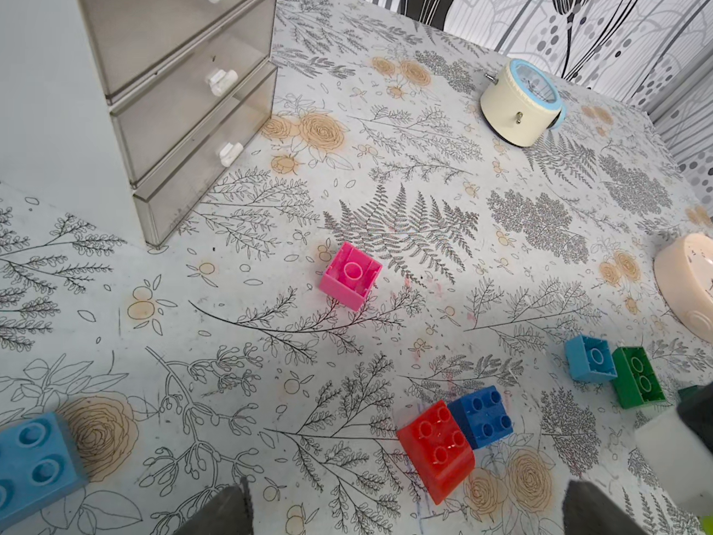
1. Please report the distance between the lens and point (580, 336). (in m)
That's 0.291 meters.
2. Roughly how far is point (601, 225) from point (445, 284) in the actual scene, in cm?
Close to 26.2 centimeters.
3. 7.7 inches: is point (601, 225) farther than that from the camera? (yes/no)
yes
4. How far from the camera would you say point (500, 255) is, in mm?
It's 341 millimeters away.
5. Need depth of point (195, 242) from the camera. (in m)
About 0.259 meters from the camera.
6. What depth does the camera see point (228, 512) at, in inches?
Roughly 3.3 inches from the viewpoint.
